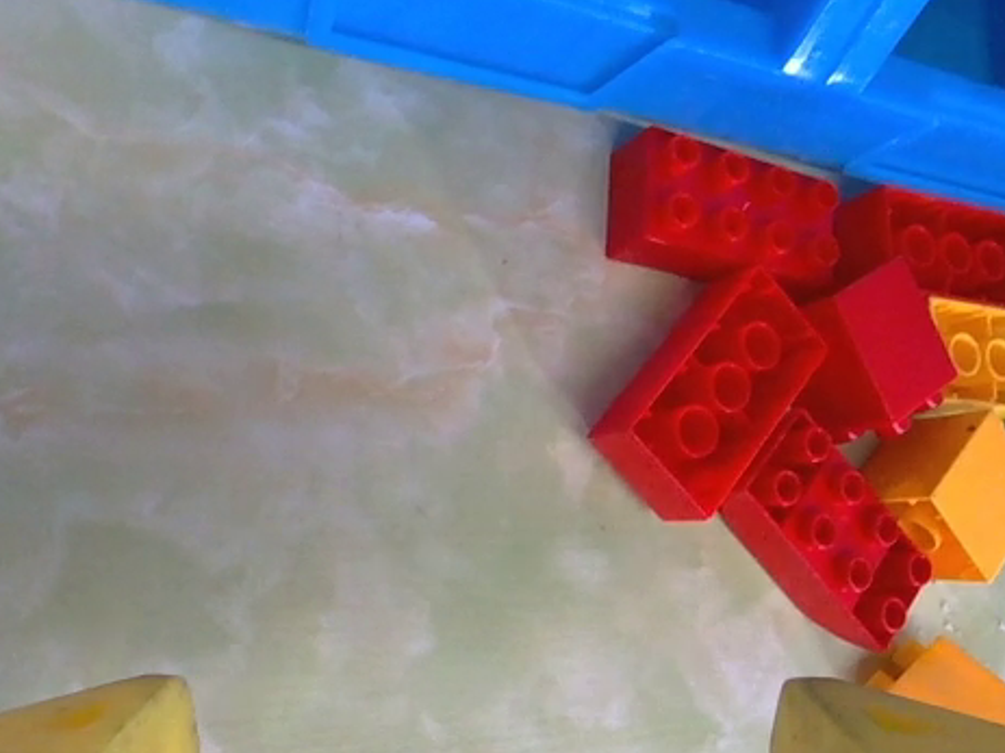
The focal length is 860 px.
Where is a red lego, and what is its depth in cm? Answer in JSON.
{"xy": [717, 389], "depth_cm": 22.0}
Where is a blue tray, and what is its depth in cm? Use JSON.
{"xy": [947, 37], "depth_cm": 30.1}
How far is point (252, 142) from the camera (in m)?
0.198
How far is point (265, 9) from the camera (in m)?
0.171
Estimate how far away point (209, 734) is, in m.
0.177
